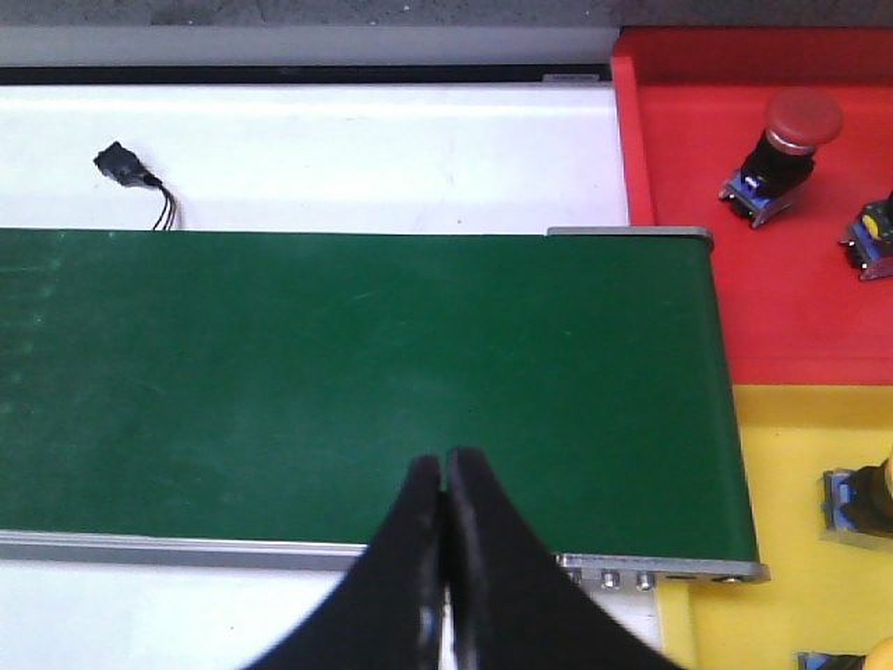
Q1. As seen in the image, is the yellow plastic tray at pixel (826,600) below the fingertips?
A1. yes

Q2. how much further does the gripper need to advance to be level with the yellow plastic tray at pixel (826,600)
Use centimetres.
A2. 14.1

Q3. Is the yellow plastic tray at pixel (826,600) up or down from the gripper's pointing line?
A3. down

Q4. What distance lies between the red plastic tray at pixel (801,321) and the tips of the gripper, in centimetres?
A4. 31.4

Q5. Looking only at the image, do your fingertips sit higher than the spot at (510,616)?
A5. yes

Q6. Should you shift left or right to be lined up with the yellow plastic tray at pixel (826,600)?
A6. right

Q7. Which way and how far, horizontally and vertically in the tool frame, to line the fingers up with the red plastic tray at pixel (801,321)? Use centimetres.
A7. 19.0 right; 5.9 down

